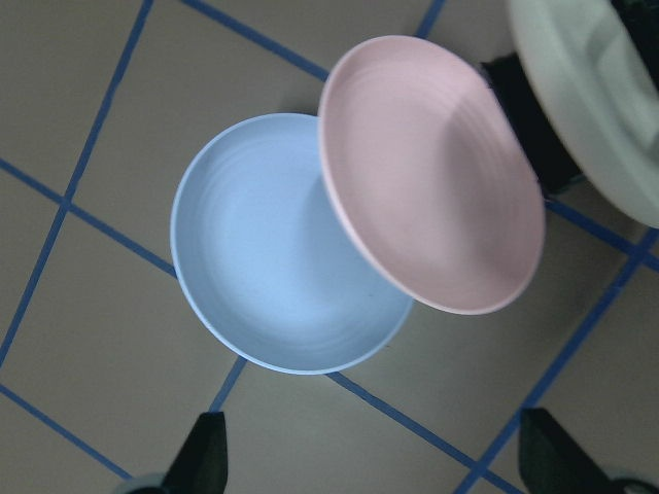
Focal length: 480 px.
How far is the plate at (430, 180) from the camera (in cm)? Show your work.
Physical size ~ 19.4 cm
Edge pixels: (360, 44), (494, 309)
Size in the image = sqrt((494 - 360)**2 + (309 - 44)**2) = 297 px
Depth = focal length * physical size / size in the image = 480 * 19.4 / 297 = 31.4 cm
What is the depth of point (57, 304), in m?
0.51
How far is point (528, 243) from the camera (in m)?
0.36
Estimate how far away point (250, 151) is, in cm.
37.6
